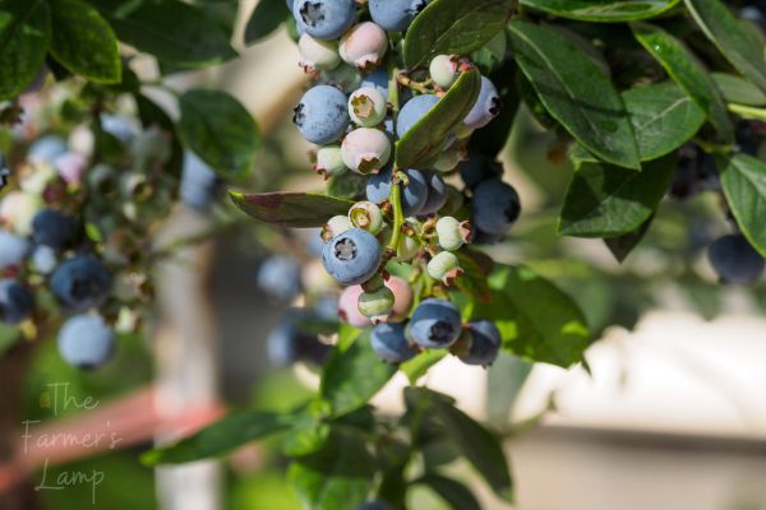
Operator: Estimate the real-world distance between the ripe blue blueberry at column 198, row 182 and the green leaf at column 221, row 437.
Robot: Close to 11.1 centimeters.
Operator: For the log: distance between the point at column 142, row 21 and the point at column 130, row 172?
Robot: ~4.9 centimeters
Operator: How far does the camera sit from the ripe blue blueberry at column 198, row 182?
Robot: 46.2 centimeters or so.
